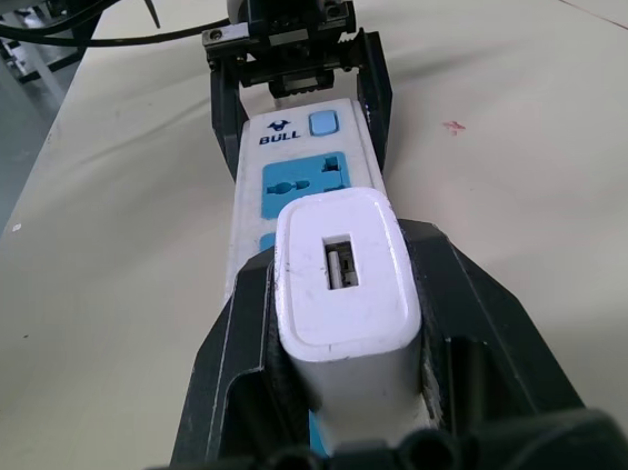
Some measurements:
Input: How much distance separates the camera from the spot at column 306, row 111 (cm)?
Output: 20.0cm
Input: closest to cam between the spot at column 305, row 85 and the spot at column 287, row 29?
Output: the spot at column 287, row 29
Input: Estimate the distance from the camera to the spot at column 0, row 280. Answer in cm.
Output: 21.6cm
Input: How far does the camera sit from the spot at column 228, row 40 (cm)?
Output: 20.1cm
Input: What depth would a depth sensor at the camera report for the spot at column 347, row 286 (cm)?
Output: 7.6cm
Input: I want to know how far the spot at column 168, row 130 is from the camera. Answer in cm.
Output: 29.0cm
